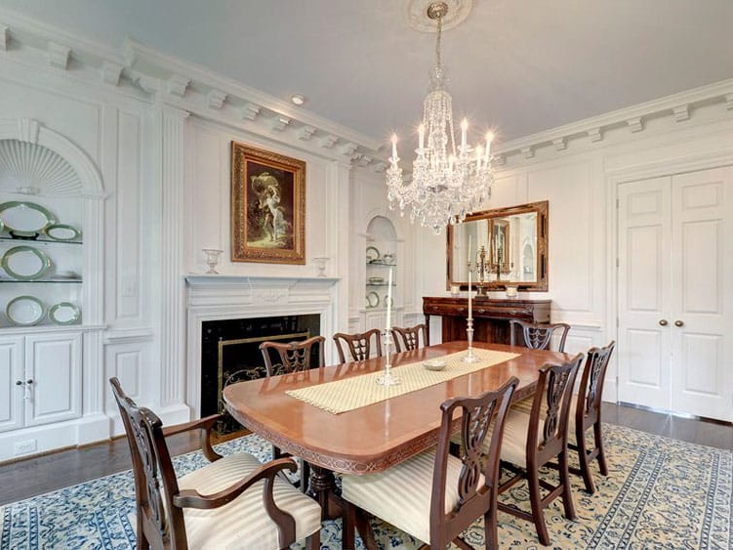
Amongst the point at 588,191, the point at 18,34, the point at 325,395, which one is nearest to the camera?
the point at 325,395

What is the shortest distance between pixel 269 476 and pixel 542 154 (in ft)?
15.5

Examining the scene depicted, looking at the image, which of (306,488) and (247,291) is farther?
(247,291)

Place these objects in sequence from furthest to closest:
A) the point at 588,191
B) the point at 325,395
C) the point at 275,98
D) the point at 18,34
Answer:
1. the point at 588,191
2. the point at 275,98
3. the point at 18,34
4. the point at 325,395

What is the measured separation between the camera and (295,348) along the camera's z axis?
250cm

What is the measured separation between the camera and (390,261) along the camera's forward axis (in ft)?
18.5

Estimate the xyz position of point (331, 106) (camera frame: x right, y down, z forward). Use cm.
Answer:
(-36, -169, 371)

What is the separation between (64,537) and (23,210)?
2306mm

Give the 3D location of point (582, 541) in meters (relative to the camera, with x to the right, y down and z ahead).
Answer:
(1.05, 1.30, 1.85)

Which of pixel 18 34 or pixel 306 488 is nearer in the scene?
pixel 306 488

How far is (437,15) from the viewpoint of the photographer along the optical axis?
94.4 inches

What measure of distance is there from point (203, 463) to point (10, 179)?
2.57m

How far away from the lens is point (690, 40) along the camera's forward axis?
2.74 metres

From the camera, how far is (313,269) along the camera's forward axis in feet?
14.1

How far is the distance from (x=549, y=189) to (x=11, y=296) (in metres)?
5.38

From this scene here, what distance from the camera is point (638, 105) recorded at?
3.72 meters

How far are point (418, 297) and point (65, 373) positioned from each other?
4.43 m

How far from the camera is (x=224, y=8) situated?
2.34 m

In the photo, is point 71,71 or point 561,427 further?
point 71,71

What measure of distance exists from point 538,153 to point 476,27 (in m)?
2.53

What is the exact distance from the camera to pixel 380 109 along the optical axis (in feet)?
12.4

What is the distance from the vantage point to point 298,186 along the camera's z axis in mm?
4127

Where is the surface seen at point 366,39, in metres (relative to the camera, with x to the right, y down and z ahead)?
(-0.01, -1.69, 2.66)
